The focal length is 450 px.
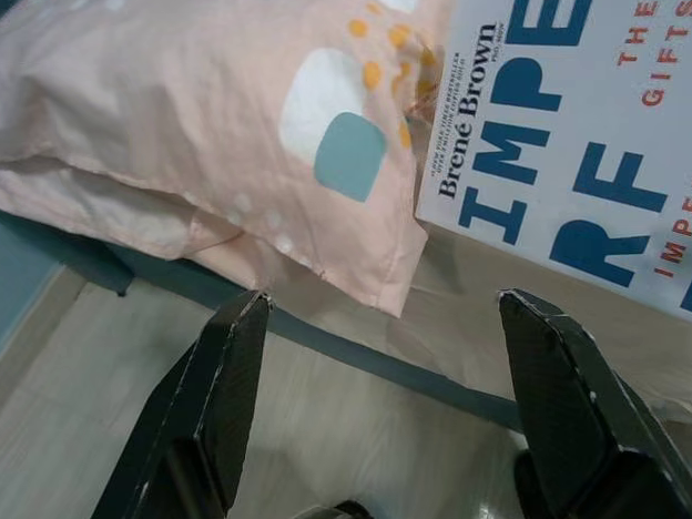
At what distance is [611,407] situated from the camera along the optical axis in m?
0.071

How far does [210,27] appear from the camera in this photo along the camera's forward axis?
0.278 m

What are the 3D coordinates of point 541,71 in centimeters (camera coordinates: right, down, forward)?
(9.5, -9.2, 22.0)

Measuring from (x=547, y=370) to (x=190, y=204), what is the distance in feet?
1.031

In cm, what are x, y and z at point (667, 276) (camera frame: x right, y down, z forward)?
(14.0, 0.8, 19.7)

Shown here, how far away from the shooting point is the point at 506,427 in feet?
2.197

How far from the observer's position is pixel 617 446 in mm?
66

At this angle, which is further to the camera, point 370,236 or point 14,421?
point 14,421

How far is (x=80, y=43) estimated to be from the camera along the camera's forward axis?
0.295 metres

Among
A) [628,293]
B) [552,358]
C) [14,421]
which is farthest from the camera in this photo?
[14,421]

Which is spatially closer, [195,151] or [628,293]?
[628,293]

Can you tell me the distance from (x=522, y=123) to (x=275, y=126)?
0.139m

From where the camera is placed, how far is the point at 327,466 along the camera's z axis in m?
0.651

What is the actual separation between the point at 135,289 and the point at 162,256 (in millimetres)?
420

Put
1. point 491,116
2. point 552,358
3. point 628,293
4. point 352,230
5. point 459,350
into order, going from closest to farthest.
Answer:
point 552,358, point 628,293, point 491,116, point 352,230, point 459,350

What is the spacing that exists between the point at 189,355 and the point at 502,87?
0.717ft

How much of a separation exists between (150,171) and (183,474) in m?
0.285

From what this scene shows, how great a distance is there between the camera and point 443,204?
11.32 inches

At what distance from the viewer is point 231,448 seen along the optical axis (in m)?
0.083

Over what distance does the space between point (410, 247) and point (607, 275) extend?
4.87 inches

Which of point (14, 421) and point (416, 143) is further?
point (14, 421)

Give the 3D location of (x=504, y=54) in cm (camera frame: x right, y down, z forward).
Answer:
(8.2, -10.6, 23.4)

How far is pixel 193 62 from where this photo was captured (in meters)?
0.277
